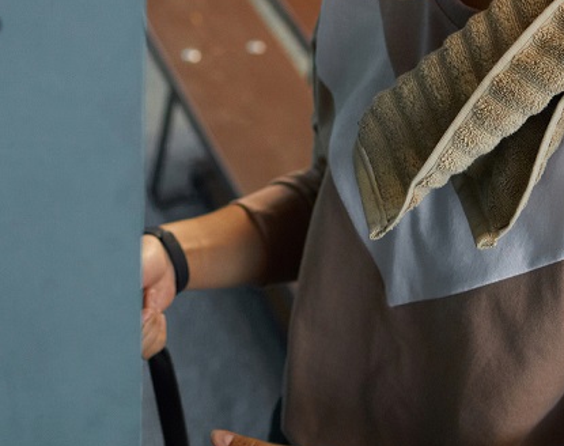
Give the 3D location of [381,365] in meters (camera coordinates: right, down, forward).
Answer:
(0.09, 0.13, 1.29)

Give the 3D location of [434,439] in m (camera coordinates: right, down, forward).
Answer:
(0.13, 0.19, 1.27)

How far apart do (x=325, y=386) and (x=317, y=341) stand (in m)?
0.05

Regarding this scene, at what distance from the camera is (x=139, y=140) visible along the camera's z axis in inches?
24.8

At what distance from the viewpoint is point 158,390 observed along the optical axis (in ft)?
4.10

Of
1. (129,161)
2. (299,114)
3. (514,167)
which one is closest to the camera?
(129,161)

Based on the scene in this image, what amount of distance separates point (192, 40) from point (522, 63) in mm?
2206

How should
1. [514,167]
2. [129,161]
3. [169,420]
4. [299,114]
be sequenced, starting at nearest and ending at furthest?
[129,161] → [514,167] → [169,420] → [299,114]

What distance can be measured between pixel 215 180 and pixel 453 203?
2186mm

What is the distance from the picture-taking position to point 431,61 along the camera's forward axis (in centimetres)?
108

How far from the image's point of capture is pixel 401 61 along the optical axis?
123cm

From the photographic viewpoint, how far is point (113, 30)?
60cm

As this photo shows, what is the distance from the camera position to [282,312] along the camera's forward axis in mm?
2576

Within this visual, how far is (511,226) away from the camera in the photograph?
106 centimetres

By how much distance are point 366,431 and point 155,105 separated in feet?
8.26

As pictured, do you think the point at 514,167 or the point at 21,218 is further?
the point at 514,167

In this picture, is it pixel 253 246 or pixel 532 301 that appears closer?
pixel 532 301

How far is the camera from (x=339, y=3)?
1313 mm

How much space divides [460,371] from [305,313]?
0.66 ft

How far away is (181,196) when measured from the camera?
335 centimetres

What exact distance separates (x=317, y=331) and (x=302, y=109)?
158 centimetres

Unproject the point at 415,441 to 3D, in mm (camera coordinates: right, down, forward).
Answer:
(120, 196, 1294)

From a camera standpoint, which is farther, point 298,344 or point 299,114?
point 299,114
